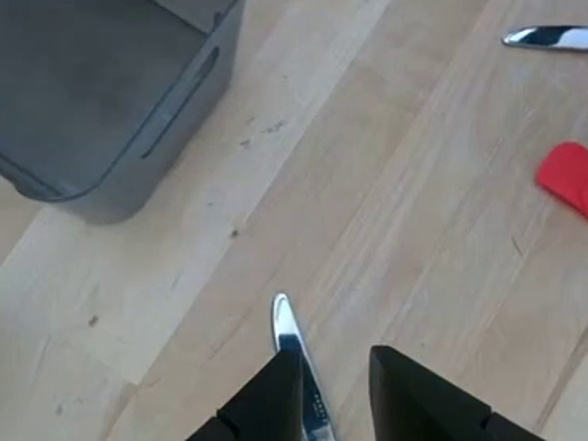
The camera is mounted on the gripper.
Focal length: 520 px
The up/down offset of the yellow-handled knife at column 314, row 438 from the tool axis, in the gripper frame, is 4 inches down.
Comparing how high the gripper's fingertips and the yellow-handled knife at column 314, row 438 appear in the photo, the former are higher.
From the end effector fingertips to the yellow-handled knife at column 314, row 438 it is 7 inches.
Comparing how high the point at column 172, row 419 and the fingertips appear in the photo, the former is lower.
